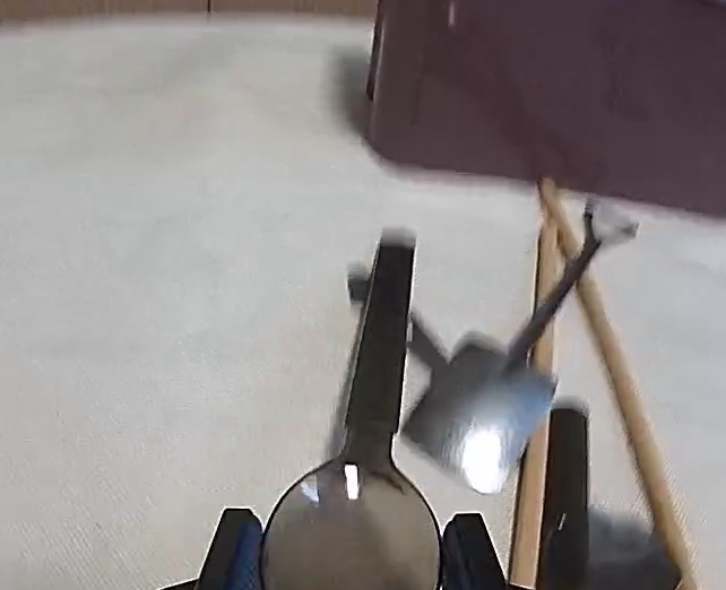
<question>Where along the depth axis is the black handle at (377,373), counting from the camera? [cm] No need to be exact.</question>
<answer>17 centimeters.</answer>
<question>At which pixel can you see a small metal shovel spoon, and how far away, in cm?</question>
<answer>(487,419), 19 centimeters</answer>
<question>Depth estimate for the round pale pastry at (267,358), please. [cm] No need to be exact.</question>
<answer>I don't see the round pale pastry anywhere in the frame.</answer>
